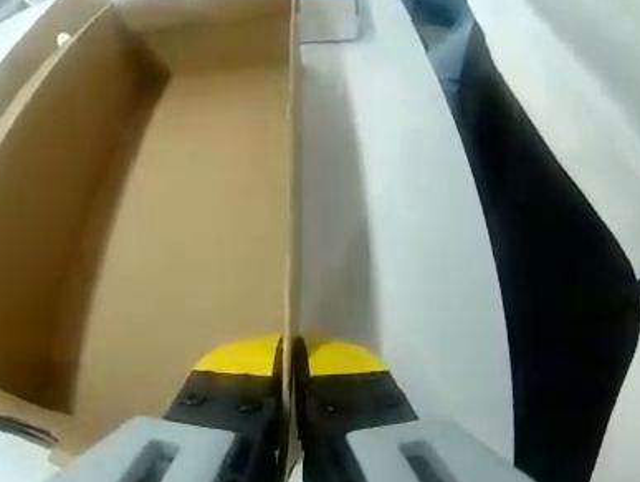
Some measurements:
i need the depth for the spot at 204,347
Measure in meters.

0.164 meters

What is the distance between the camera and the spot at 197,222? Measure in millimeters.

198 millimeters

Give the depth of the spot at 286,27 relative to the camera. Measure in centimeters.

23.3 centimeters

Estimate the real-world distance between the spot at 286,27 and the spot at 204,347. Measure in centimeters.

23.1 centimeters

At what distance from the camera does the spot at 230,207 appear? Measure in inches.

7.9 inches

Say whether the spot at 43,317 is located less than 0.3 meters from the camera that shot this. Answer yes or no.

yes

